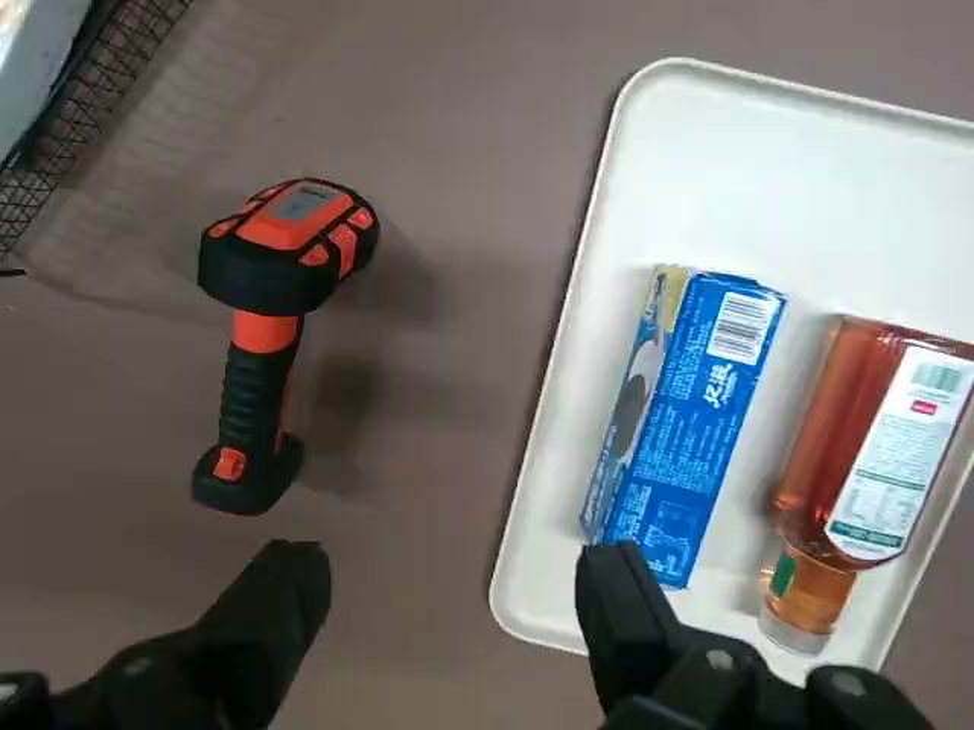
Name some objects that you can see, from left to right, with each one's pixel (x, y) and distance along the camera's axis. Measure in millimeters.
black wire mesh basket: [117, 40], 350 mm
orange black cordless tool: [288, 248], 290 mm
white tray: [831, 201], 338 mm
amber liquid bottle: [878, 426], 305 mm

